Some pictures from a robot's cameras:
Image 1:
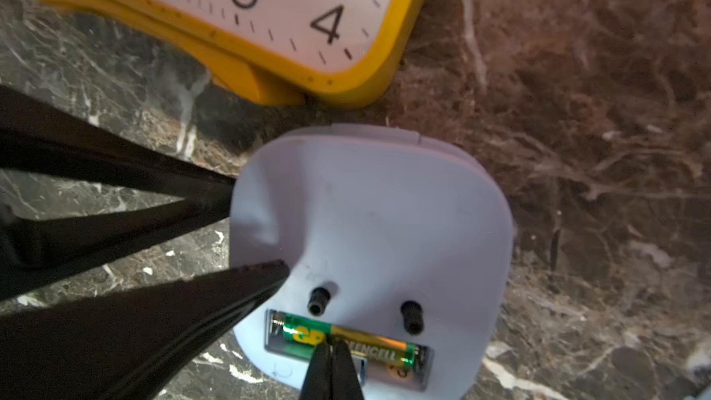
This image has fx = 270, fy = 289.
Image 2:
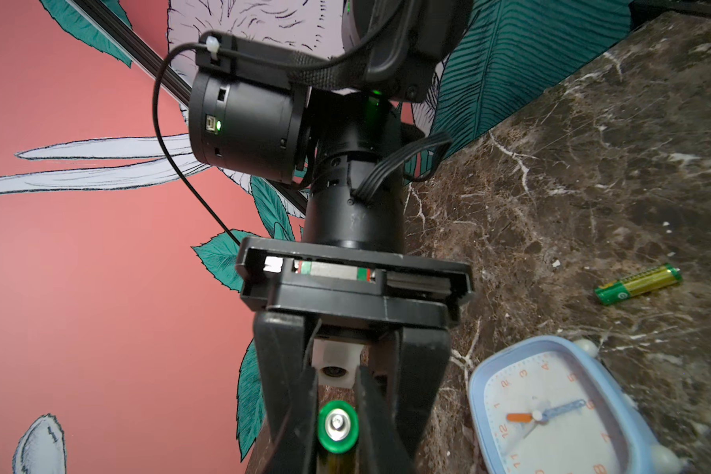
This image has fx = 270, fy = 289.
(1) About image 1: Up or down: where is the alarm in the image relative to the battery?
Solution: up
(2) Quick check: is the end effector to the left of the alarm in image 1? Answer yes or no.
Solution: Yes.
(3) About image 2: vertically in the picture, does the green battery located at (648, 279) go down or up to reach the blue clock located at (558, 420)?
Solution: down
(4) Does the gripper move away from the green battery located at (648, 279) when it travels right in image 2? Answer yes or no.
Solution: No.
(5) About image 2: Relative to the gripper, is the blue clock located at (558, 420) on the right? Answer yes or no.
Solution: Yes.
